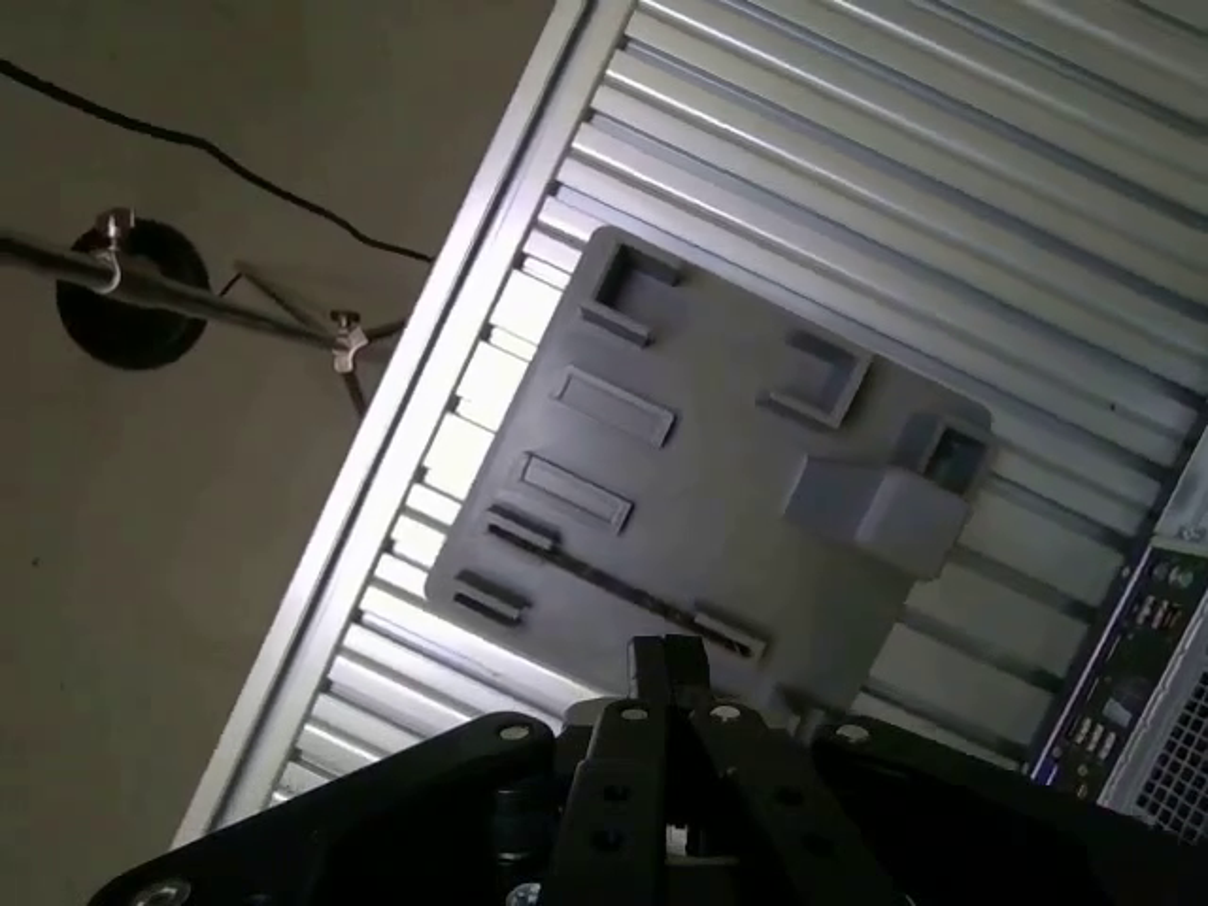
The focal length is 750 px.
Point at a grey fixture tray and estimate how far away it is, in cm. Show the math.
Location: (706, 467)
Endpoints: (508, 411), (903, 600)
Size in the image = √((903 - 508)² + (600 - 411)²) = 438 px
Physical size ≈ 21.6 cm
Distance = focal length × physical size / size in the image = 750 × 21.6 / 438 = 37.0 cm
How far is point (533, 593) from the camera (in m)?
0.368
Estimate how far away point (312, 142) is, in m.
1.151
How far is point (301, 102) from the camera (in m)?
1.149
